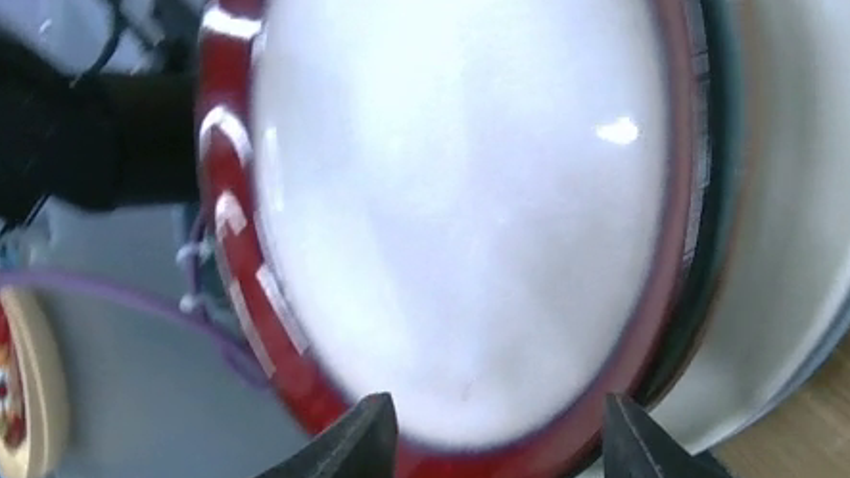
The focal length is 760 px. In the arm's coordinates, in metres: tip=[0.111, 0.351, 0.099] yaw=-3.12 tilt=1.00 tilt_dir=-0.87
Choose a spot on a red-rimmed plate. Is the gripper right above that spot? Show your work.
Red-rimmed plate: at (361, 225)
Spot straight below the gripper: (613, 380)
Gap right in the picture ≈ -0.100 m
Gap up in the picture ≈ 0.034 m
Picture right, in the arm's axes = (cos(yaw), sin(yaw)) = (cos(-3.12), sin(-3.12)) = (-1.000, -0.022)
Picture up, in the arm's axes = (-sin(yaw), cos(yaw)) = (0.022, -1.000)
Move = gap right * picture right + gap up * picture up = -0.100 * (-1.000, -0.022) + 0.034 * (0.022, -1.000) = (0.101, -0.032) m
New position = tip + move = (0.111, 0.351) + (0.101, -0.032) = (0.212, 0.319) m
Distance to move = sqrt(0.101^2 + (-0.032)^2) = 0.106 m
Lined up (within 0.02 m)? 0.106 >= 0.02, so no
